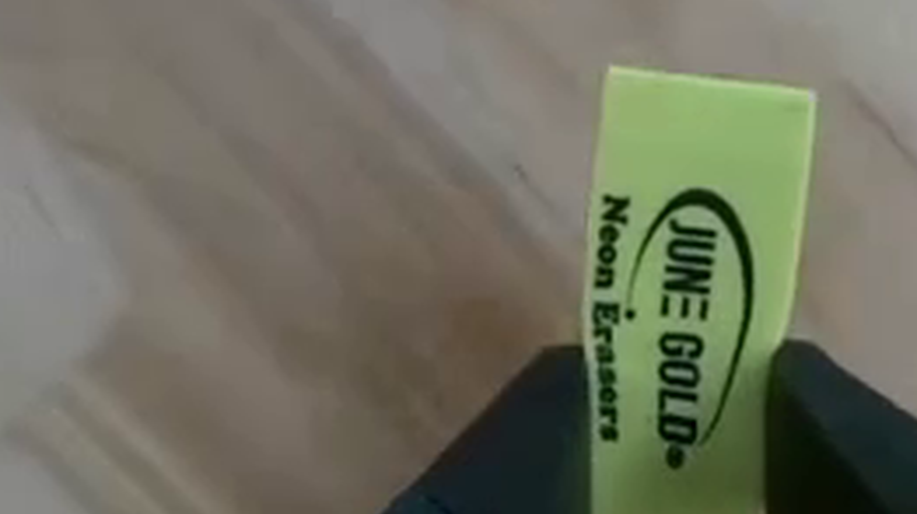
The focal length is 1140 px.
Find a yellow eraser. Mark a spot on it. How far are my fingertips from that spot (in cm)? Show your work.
Where the fingertips would meet: pixel (689, 393), depth ≈ 10.9 cm
Yellow eraser: pixel (701, 326), depth ≈ 10.3 cm
Forward = object depth − fingertip depth = 10.3 − 10.9 = -0.6 cm
Right of the fingertips ≈ 0.1 cm
Down from the fingertips ≈ -0.7 cm
Distance = √(forward² + right² + down²) = √((-0.6)² + 0.1² + (-0.7)²) = 0.9 cm
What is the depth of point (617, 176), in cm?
10.6
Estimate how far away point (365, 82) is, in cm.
13.0
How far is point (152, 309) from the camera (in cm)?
12.9
